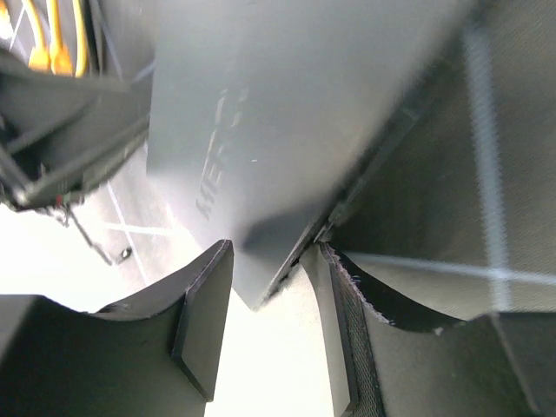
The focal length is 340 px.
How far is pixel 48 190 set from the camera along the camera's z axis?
0.533 ft

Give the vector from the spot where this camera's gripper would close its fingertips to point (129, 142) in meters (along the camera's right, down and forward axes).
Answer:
(-0.076, -0.053, 0.030)

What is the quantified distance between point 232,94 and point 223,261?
61 millimetres

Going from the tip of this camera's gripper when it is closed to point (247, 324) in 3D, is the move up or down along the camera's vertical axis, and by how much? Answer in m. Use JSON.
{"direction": "down", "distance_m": 0.060}

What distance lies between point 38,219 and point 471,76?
83.6 centimetres

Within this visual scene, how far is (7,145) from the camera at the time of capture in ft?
0.508

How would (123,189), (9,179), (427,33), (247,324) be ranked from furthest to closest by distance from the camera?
(123,189)
(247,324)
(9,179)
(427,33)

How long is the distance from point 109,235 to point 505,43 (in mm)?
395

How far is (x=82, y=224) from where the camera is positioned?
1.482 ft

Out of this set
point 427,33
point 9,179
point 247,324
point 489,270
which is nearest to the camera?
point 427,33

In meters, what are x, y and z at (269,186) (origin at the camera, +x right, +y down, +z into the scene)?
(-0.004, -0.008, 0.127)

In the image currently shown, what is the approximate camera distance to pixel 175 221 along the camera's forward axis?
24.8 cm

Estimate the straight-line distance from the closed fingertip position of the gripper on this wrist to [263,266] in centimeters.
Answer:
1.2

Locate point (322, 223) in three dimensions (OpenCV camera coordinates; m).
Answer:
(0.018, 0.006, 0.138)

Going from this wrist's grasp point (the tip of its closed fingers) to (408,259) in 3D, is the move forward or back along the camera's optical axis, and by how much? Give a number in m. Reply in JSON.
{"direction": "back", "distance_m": 0.026}

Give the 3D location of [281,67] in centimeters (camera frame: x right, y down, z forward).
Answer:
(0.1, -4.2, 10.2)

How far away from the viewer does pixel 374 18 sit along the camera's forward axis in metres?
0.081

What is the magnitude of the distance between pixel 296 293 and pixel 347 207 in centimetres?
6.4

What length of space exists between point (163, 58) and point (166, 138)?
0.038 m

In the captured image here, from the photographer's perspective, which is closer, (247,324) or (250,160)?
(250,160)

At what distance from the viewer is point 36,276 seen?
2.478ft

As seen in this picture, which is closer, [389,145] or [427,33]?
[427,33]

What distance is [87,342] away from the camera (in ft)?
0.148

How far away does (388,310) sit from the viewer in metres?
0.074

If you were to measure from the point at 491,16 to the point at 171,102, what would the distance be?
0.394ft

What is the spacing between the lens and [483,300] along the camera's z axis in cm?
10.9

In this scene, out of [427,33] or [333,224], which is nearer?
[427,33]
